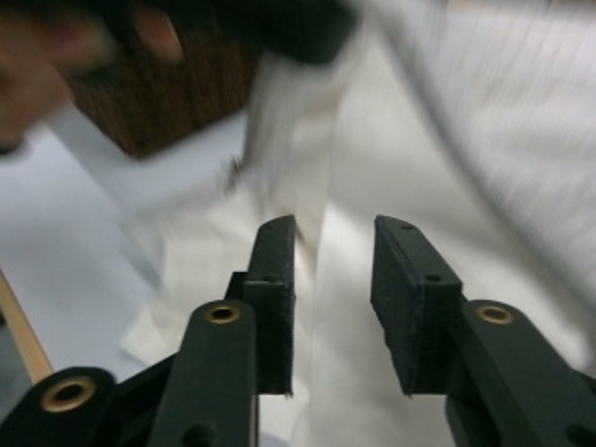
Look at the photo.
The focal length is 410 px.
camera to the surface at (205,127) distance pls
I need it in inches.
12.1 in.
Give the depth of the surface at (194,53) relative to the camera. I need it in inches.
10.7 in.
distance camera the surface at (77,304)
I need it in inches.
8.4 in.
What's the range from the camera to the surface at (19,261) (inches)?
9.3 in.
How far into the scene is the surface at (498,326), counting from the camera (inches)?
2.5 in.
